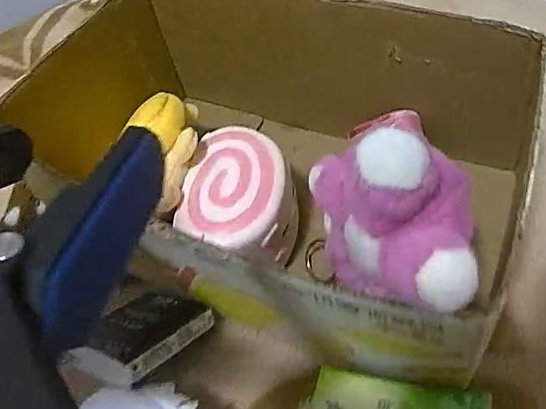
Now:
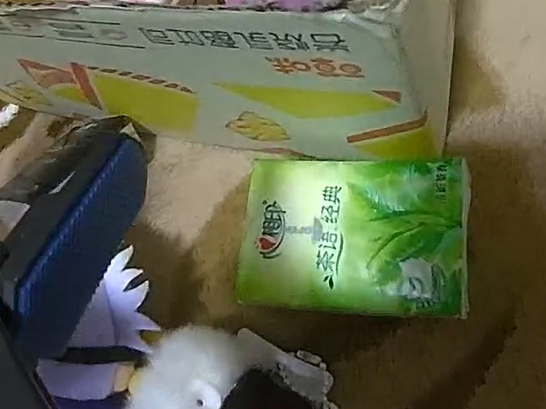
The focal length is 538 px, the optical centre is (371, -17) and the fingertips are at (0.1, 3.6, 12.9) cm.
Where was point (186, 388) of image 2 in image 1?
out of view
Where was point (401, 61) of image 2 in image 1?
[475, 341]
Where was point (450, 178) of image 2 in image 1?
[479, 408]
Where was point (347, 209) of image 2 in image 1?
out of view
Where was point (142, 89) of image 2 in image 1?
[241, 298]
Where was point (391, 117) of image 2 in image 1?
[446, 363]
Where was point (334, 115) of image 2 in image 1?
[404, 356]
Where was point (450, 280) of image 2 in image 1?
out of view
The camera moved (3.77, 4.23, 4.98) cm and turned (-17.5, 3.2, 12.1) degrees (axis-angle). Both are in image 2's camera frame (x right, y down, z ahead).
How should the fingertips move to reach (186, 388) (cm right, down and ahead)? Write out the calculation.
Match in image 1: out of view, so can't triangulate
Depth by eye ≈ 12.4 cm
Right of the camera ≈ -5.7 cm
Down from the camera ≈ 12.6 cm
Offset = (right, down, depth) − fingertips = (-5.7, 12.6, 12.4) − (0.1, 3.6, 12.9) = (-5.8, 9.0, -0.5) cm
Between the fingers? no
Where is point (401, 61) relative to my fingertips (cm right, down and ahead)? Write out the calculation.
Match in image 1: (475, 341)
Lens distortion: too large to triangulate
Depth by eye ≈ 12.8 cm
Right of the camera = (x − centre x) × depth ÷ focal length = (401 − 371) × 12.8 ÷ 538 = 0.7 cm
Down from the camera = (y − centre y) × depth ÷ focal length = (61 − (-17)) × 12.8 ÷ 538 = 1.9 cm
Offset = (right, down, depth) − fingertips = (0.7, 1.9, 12.8) − (0.1, 3.6, 12.9) = (0.6, -1.7, -0.1) cm
Between the fingers? maybe
